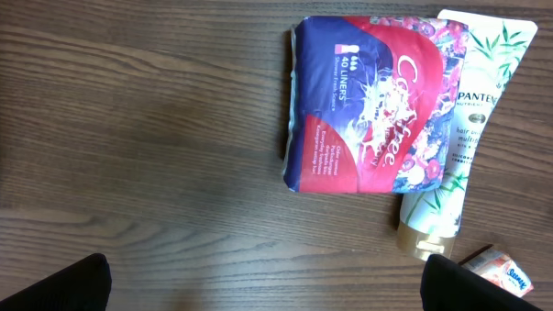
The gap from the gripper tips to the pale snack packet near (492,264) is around 12.7 inches.
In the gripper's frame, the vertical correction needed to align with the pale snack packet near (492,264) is 5.9 inches down.
